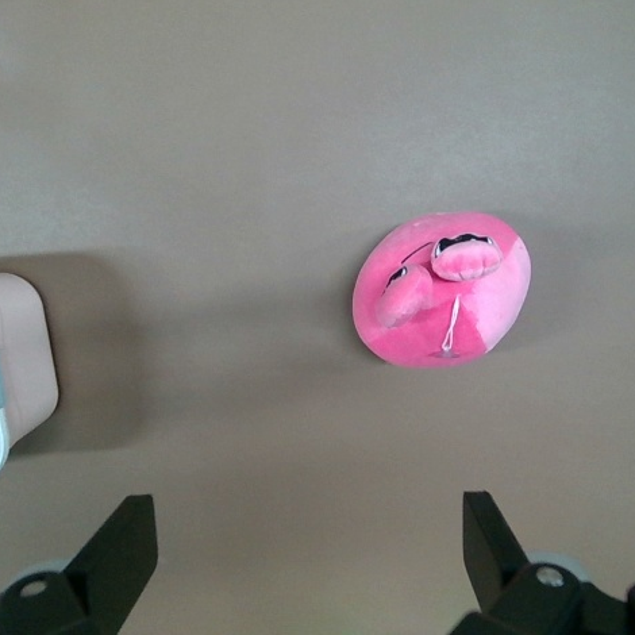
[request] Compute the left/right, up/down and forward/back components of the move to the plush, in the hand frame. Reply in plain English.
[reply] 9.8cm to the right, 4.8cm up and 29.7cm forward in the gripper frame.
